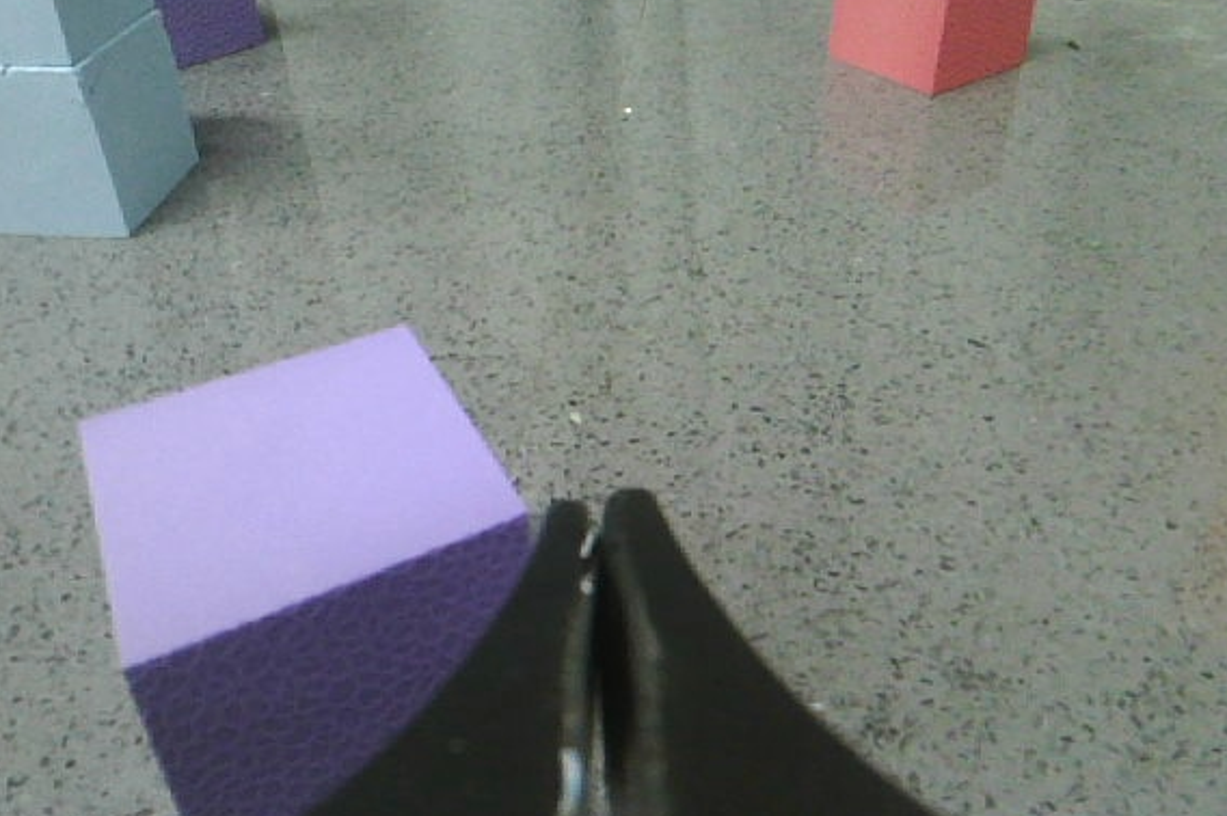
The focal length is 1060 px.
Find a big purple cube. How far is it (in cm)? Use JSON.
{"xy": [314, 525], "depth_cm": 16.9}
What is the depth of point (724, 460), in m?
0.267
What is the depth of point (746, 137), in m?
0.424
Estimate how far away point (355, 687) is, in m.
0.169
